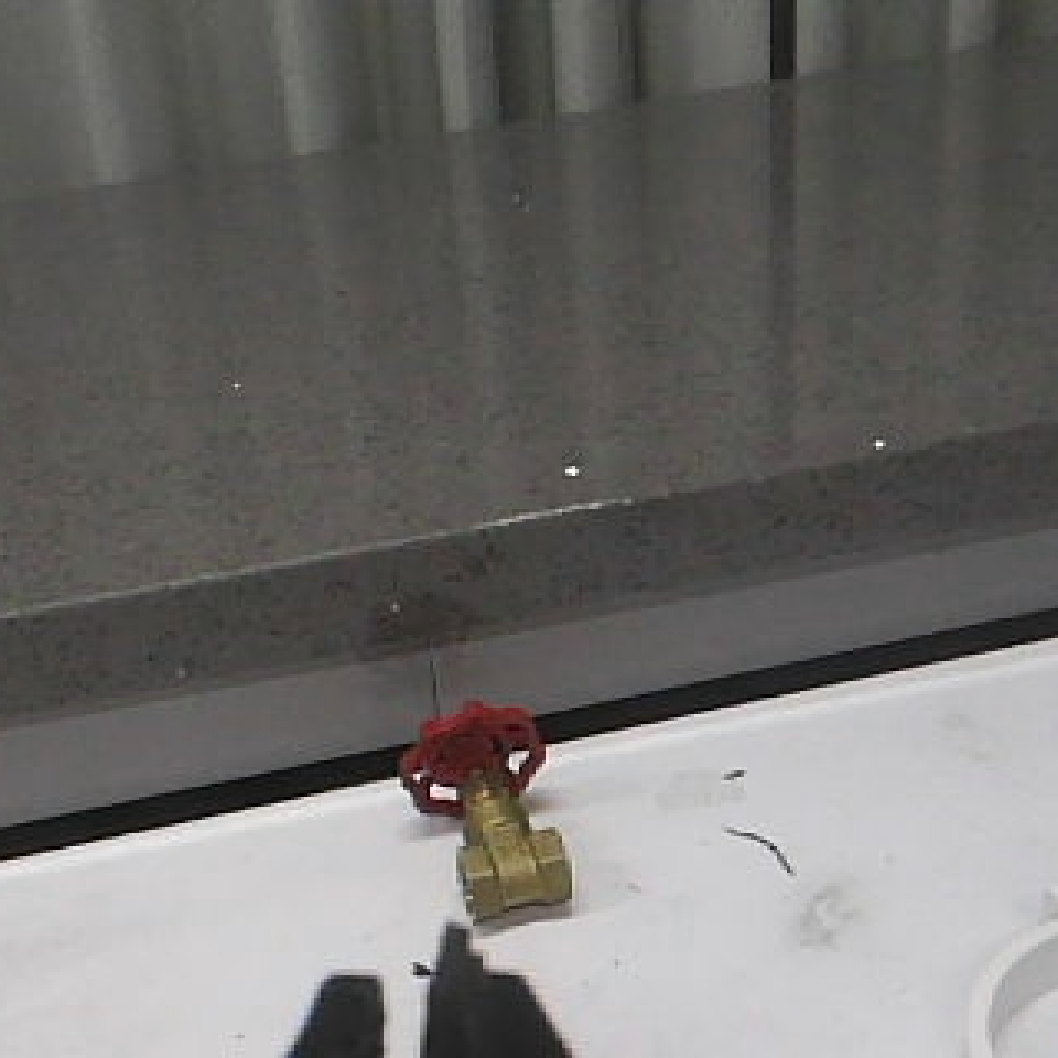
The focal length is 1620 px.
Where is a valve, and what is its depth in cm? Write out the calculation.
Location: (477, 758)
Edges: (461, 710), (504, 911)
Size in the image = √((504 - 461)² + (911 - 710)²) = 206 px
Actual size ≈ 7.2 cm
Distance from the camera = focal length · actual size / size in the image = 1620 · 7.2 / 206 = 56.6 cm
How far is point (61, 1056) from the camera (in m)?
0.50
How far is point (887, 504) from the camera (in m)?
0.59
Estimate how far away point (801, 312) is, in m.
0.72
